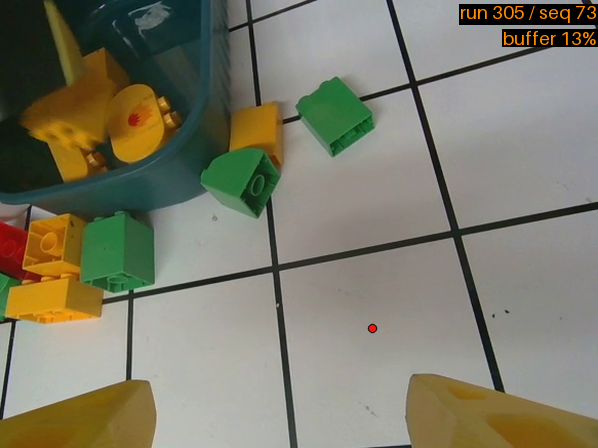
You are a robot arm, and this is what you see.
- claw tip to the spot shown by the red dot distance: 12.7 centimeters
